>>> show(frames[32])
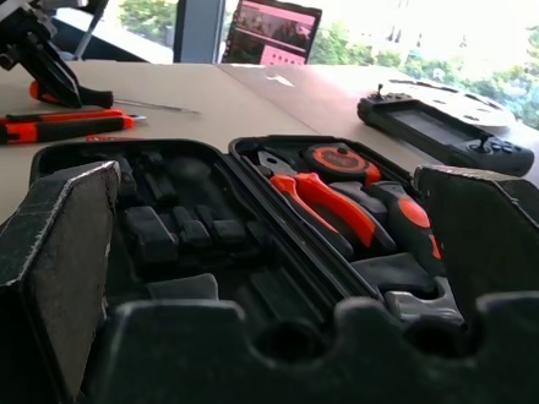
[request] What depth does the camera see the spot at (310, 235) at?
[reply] It's roughly 30.1 cm from the lens.
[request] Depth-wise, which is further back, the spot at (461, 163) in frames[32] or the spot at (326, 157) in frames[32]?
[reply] The more distant is the spot at (461, 163) in frames[32].
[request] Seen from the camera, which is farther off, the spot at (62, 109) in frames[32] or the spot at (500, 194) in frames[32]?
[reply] The spot at (62, 109) in frames[32].
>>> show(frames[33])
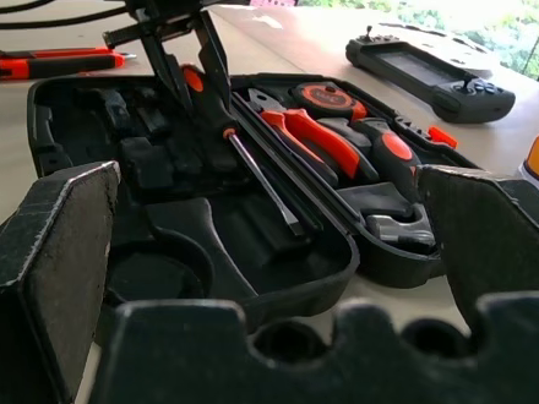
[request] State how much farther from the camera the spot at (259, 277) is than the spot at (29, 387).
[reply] About 18.5 cm further away.
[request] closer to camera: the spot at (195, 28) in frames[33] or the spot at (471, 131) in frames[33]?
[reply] Going with the spot at (195, 28) in frames[33].
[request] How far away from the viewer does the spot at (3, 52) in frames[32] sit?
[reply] That's 43.8 cm.
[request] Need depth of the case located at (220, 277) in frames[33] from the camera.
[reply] The case located at (220, 277) in frames[33] sits about 23.5 cm away.
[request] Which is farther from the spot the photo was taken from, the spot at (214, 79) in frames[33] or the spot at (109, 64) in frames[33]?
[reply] The more distant is the spot at (109, 64) in frames[33].
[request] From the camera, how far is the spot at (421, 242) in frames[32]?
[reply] The camera is 31.9 cm from the spot at (421, 242) in frames[32].
